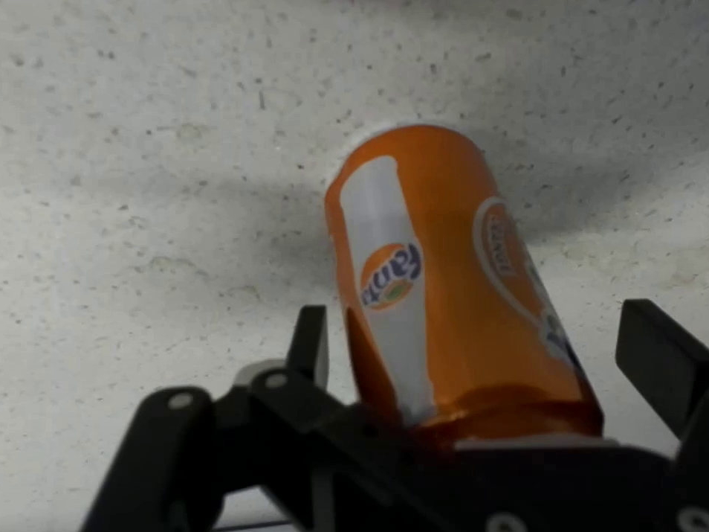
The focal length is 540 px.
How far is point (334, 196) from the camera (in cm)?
18.0
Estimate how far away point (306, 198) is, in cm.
18.9
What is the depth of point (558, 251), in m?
0.235
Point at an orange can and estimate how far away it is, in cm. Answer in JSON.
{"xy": [466, 369], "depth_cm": 12.2}
